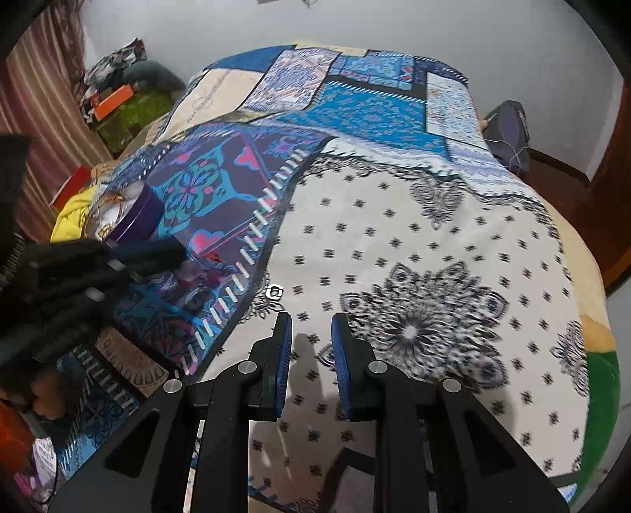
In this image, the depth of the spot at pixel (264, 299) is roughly 159 mm.
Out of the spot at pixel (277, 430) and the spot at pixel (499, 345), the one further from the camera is the spot at pixel (277, 430).
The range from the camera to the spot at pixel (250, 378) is 73 mm.
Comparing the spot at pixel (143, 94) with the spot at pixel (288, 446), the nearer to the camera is the spot at pixel (288, 446).
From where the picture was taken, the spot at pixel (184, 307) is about 159 mm away.
